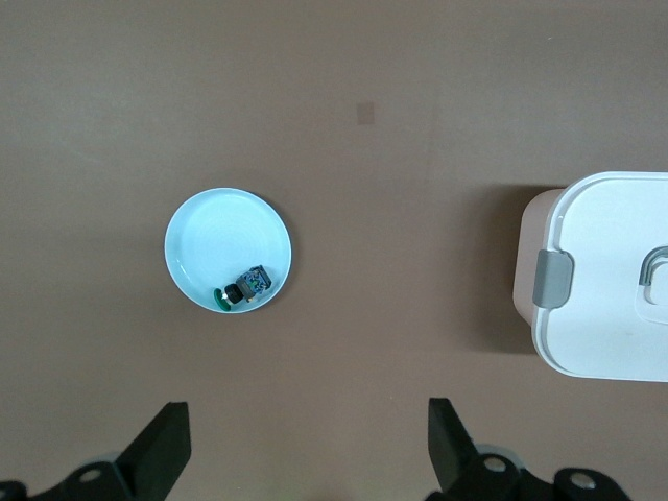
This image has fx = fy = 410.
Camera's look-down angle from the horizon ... 80 degrees
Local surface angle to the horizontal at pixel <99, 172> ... 0 degrees
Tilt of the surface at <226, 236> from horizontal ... 1 degree
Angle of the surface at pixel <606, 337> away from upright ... 88 degrees
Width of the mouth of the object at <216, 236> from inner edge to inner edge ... 17 centimetres
